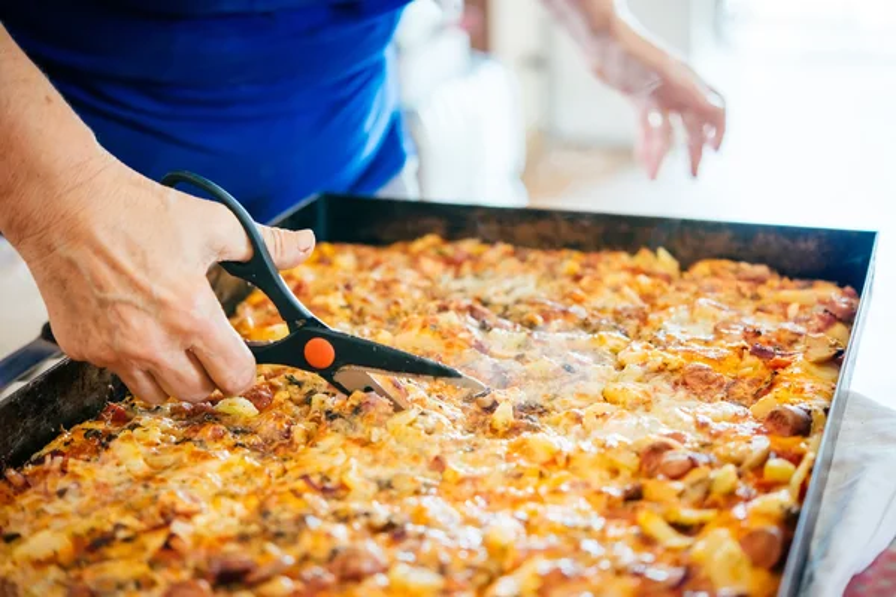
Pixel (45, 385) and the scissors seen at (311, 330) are 13.0 cm apart.
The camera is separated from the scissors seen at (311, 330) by 68.5 cm.
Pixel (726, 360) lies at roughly 74.6 cm from the camera.
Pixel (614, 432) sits 67.0 cm from the camera.
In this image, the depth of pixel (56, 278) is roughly 64.1 cm.
